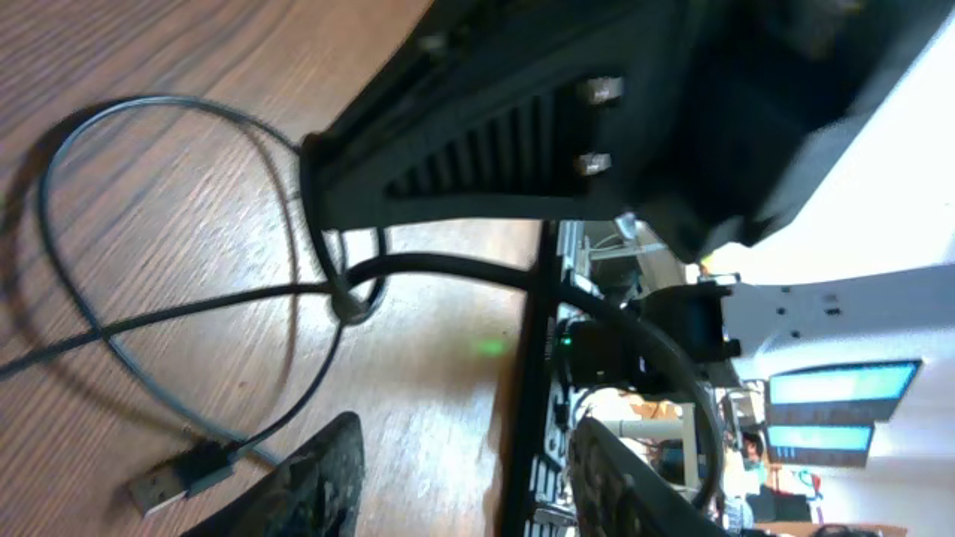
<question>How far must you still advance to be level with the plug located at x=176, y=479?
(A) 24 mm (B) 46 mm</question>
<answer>B</answer>
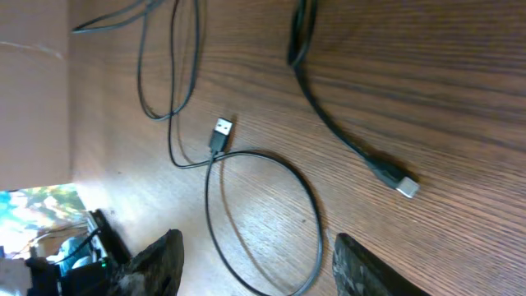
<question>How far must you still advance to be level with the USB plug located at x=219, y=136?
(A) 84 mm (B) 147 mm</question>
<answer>B</answer>
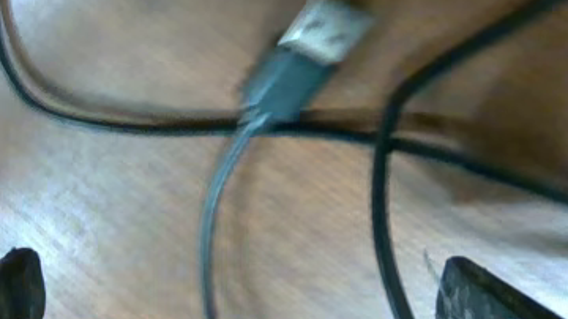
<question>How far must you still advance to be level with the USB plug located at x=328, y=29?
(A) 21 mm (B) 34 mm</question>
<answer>B</answer>
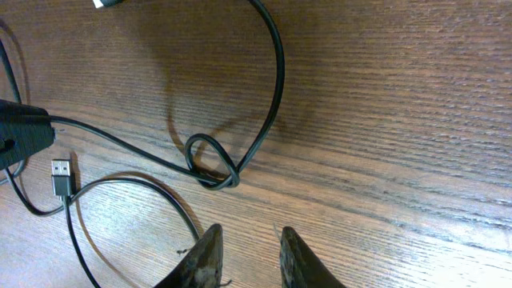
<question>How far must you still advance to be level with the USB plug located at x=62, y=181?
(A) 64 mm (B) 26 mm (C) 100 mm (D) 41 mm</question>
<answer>C</answer>
